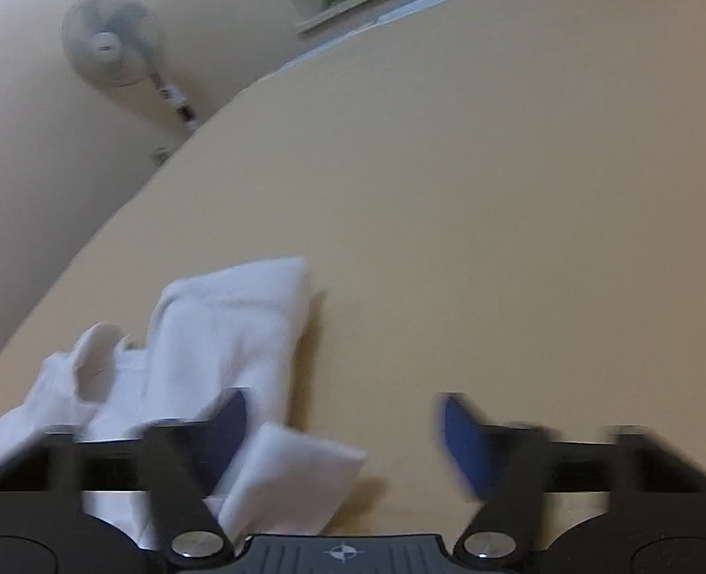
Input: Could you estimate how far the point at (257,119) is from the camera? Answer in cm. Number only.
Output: 91.5
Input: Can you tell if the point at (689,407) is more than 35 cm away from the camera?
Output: no
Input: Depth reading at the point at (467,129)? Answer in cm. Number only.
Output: 42.4
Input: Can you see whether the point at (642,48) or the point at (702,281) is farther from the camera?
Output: point at (642,48)
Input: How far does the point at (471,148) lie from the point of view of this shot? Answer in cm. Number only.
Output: 39.5
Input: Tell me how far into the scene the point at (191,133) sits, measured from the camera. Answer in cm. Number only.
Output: 200.7
